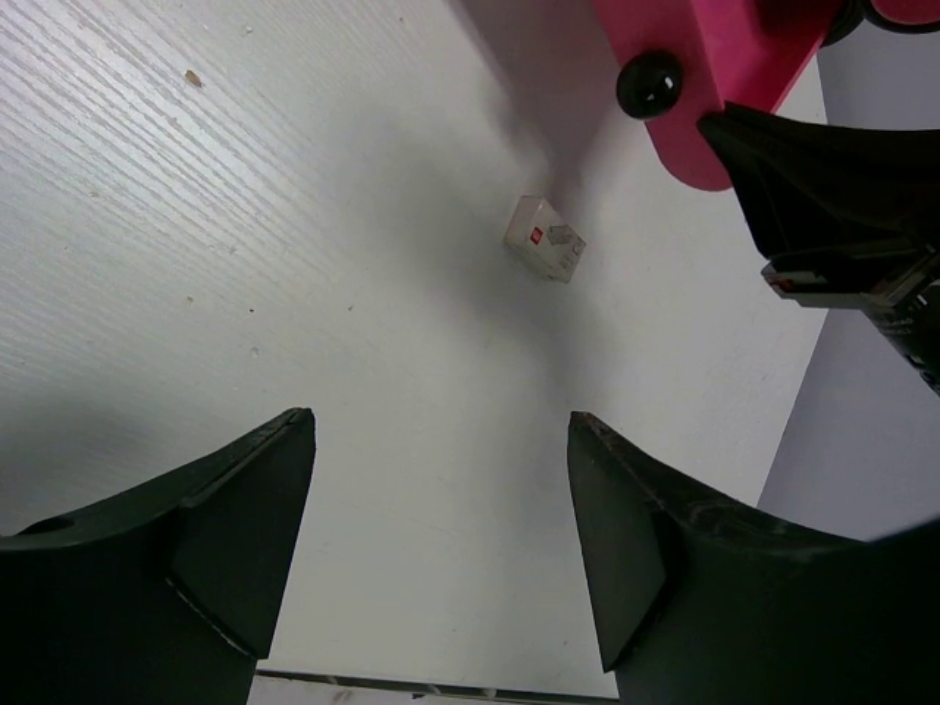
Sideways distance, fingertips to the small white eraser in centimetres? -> Right 5 centimetres
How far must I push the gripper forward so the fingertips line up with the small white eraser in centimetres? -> Approx. 18 centimetres
